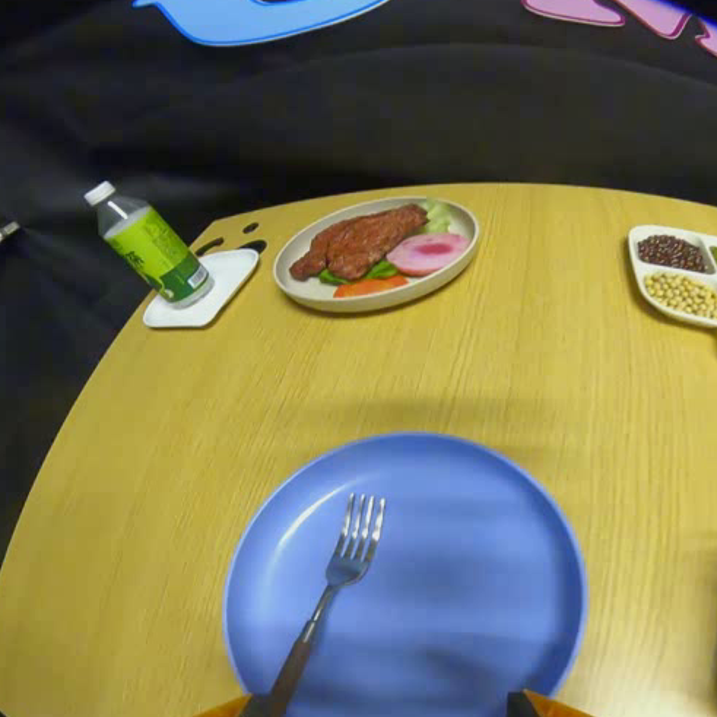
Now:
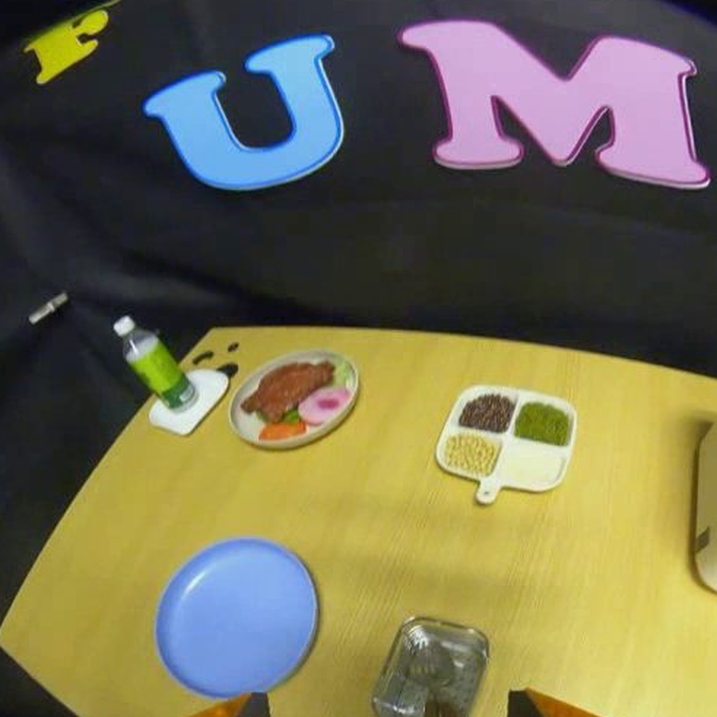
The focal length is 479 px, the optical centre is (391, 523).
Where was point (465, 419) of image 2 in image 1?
[650, 258]
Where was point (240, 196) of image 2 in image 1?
[255, 52]
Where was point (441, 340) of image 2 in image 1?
[548, 189]
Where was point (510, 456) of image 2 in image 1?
out of view
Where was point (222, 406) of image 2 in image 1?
[257, 282]
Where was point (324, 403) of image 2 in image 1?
[428, 249]
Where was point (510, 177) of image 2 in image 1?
[612, 36]
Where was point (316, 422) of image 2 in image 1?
[423, 271]
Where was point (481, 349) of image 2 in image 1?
[608, 197]
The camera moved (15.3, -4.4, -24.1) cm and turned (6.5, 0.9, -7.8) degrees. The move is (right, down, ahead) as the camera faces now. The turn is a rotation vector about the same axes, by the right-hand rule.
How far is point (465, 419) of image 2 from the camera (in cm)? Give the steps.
In image 1: (650, 258)
Lens distortion: too large to triangulate
Depth by eye ≈ 56.9 cm
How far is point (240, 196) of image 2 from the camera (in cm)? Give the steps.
In image 1: (255, 52)
Lens distortion: too large to triangulate
Depth by eye ≈ 52.6 cm
